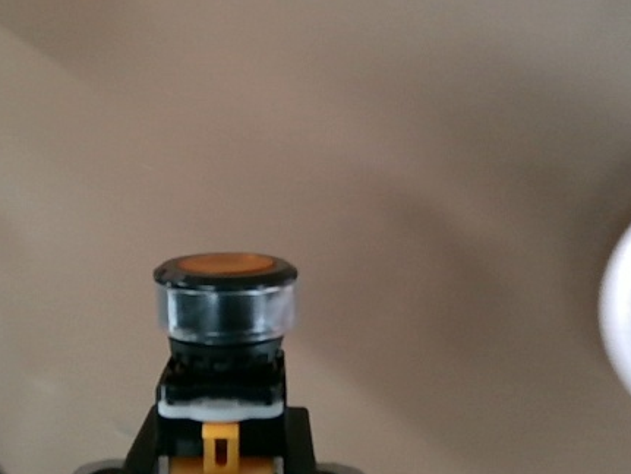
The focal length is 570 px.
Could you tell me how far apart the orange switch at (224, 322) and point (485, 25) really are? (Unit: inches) It comes to 10.1 in.
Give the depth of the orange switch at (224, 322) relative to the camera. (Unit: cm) The camera is 12.5 cm from the orange switch at (224, 322).
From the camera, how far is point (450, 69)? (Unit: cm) About 32.8 cm from the camera.
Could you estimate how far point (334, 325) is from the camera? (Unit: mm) 419 mm from the camera.
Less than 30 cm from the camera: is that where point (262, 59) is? Nope.
